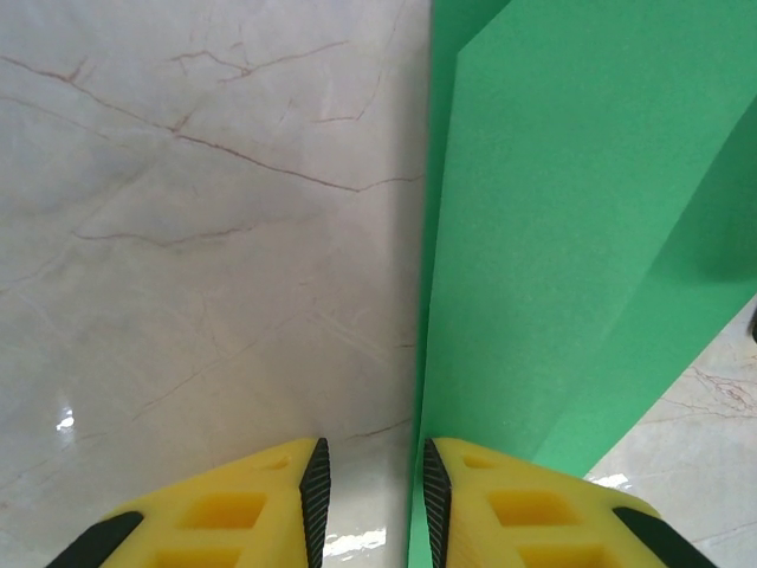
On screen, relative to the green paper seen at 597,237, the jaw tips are lower.
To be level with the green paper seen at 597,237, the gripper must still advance 0.8 in.
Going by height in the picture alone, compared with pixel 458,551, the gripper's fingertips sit higher.
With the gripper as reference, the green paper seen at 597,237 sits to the right.
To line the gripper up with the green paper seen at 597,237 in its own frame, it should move 1.8 in right and 1.6 in up.
